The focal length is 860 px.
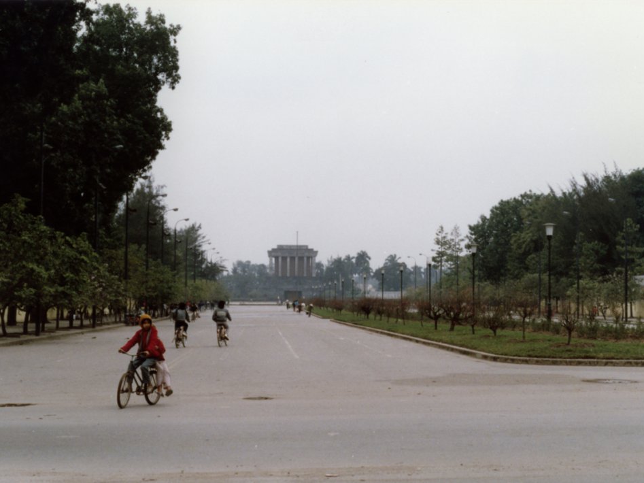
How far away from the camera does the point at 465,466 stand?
890cm

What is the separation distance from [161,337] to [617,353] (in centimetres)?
2368

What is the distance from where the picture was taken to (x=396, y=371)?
851 inches

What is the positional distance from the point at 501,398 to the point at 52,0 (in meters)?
32.1

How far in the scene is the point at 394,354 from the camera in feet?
93.8

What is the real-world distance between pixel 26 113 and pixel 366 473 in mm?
35531

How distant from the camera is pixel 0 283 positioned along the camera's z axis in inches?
1325

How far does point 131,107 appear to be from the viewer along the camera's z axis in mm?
52531

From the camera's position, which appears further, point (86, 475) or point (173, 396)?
point (173, 396)

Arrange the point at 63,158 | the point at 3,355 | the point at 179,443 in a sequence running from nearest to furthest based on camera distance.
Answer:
1. the point at 179,443
2. the point at 3,355
3. the point at 63,158

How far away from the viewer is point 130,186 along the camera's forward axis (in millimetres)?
53185

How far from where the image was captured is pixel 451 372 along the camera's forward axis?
21324mm

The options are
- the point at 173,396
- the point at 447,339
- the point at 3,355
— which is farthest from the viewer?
the point at 447,339

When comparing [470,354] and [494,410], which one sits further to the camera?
[470,354]

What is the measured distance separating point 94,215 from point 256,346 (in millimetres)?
23060

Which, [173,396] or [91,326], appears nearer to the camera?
[173,396]

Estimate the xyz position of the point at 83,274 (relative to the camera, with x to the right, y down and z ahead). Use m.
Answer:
(-12.05, 1.67, 43.65)

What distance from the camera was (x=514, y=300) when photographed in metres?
56.8

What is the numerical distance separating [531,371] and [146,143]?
3527cm

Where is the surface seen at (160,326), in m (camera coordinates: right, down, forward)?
(-10.99, 5.82, 58.85)

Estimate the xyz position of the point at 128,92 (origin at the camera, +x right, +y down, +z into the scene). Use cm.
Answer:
(-1178, -908, 5247)

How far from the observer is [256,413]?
13.1 metres

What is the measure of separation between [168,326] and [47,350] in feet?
94.2
